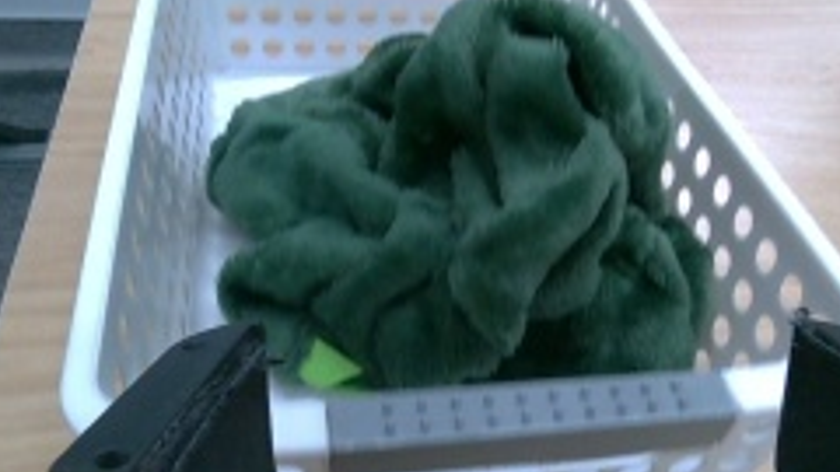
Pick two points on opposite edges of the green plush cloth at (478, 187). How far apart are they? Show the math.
True size ≈ 14.3 cm
Edges: (216, 205), (660, 176)
Size in the image = √((660 - 216)² + (205 - 176)²) = 445 px
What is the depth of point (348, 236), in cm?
22.3
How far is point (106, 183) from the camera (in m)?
0.18
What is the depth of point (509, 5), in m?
0.19
